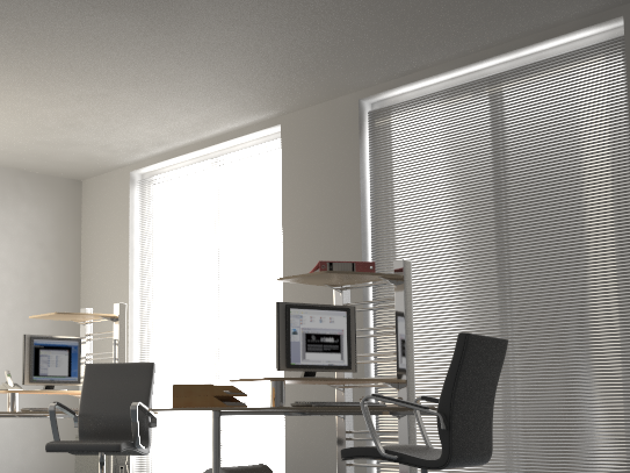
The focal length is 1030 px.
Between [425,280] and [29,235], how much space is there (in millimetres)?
4219

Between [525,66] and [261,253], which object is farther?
[261,253]

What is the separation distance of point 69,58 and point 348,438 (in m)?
2.99

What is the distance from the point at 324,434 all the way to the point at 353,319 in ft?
5.68

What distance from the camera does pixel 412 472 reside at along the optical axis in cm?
569

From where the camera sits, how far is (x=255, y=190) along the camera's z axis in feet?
26.9

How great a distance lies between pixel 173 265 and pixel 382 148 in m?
2.48

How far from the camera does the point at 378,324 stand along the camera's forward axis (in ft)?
23.5

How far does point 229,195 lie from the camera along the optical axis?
8.63 meters

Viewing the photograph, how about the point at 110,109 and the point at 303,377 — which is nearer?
the point at 303,377

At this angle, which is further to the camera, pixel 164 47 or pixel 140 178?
pixel 140 178

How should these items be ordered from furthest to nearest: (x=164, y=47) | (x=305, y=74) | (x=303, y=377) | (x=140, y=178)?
(x=140, y=178)
(x=305, y=74)
(x=164, y=47)
(x=303, y=377)

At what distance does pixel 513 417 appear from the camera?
634 centimetres

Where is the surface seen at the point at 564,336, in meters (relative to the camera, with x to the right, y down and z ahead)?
(1.45, 0.59, 6.17)

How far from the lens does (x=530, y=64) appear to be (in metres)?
6.56

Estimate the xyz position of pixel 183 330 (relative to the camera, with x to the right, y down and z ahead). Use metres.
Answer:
(-1.11, 0.80, 8.66)

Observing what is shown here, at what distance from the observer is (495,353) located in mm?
4844

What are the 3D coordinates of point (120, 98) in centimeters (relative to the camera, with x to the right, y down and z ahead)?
(-142, -101, 744)

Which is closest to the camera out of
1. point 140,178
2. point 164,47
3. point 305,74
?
point 164,47

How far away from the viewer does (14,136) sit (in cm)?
834

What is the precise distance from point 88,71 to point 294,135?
173cm

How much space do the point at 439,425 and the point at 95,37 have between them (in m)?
3.27

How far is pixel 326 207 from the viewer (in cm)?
756
